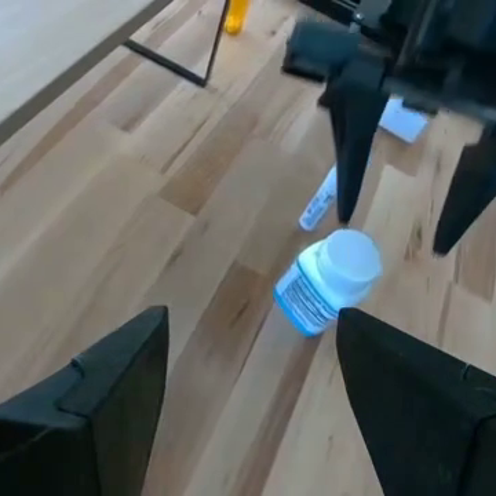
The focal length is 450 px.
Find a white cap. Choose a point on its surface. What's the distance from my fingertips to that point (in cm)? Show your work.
Where the fingertips would meet: pixel (262, 330), depth ≈ 11.0 cm
White cap: pixel (350, 267), depth ≈ 28.1 cm
Forward = object depth - fingertip depth = 28.1 - 11.0 = 17.1 cm
Right of the fingertips ≈ 7.1 cm
Down from the fingertips ≈ -0.9 cm
Total distance = sqrt(forward^2 + right^2 + down^2) = sqrt(17.1^2 + 7.1^2 + (-0.9)^2) = 18.5 cm
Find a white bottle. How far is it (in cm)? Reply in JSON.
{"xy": [325, 283], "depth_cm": 29.2}
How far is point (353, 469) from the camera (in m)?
0.300
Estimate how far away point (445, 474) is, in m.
0.066
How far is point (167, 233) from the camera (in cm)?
36.0
